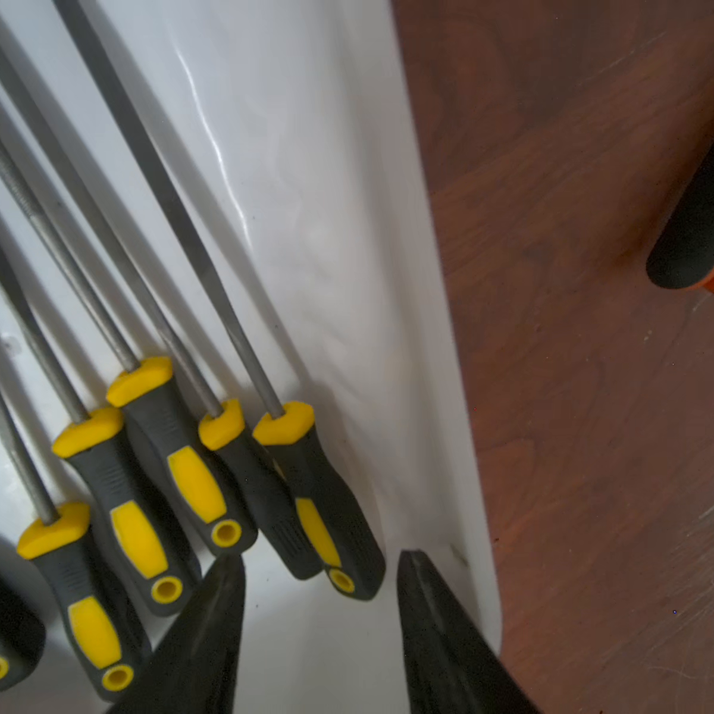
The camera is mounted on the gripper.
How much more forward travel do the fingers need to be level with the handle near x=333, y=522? 21 millimetres.
